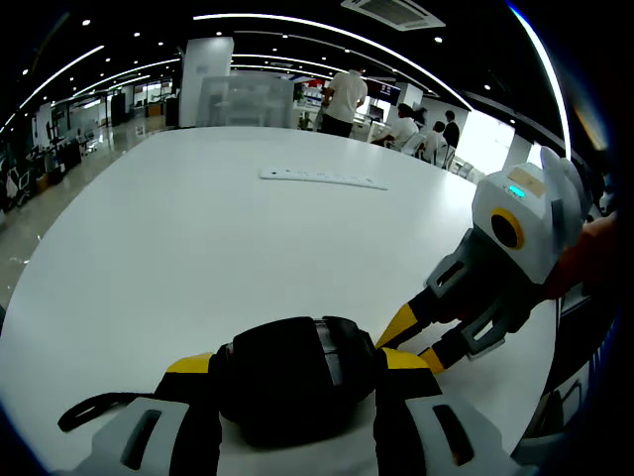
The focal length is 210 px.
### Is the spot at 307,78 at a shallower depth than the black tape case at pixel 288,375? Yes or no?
no

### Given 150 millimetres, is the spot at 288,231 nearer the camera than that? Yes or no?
no

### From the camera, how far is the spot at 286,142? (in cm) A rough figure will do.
61 centimetres

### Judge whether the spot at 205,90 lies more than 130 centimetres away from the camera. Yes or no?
no

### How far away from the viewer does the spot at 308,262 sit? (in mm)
232 millimetres

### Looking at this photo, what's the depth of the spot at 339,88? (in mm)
2042 millimetres

